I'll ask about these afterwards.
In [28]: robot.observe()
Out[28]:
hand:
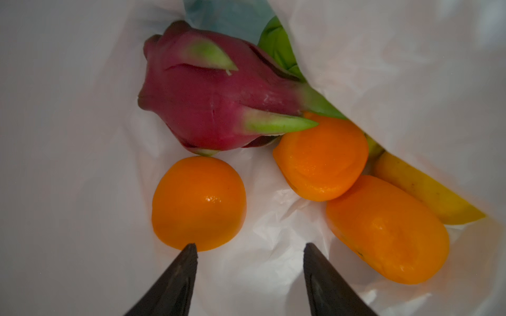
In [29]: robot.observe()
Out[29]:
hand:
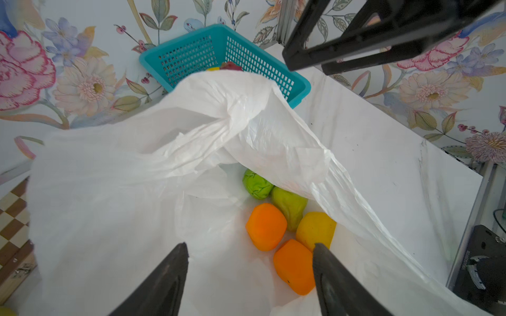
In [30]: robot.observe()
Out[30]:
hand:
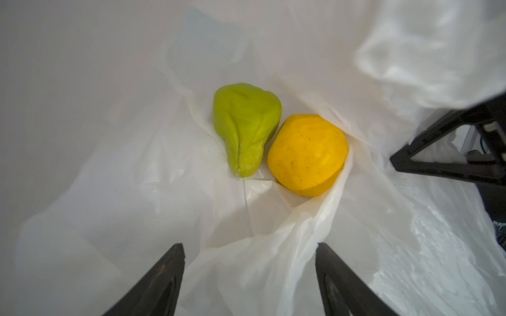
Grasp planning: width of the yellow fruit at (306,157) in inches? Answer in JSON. {"result_in": 2.6}
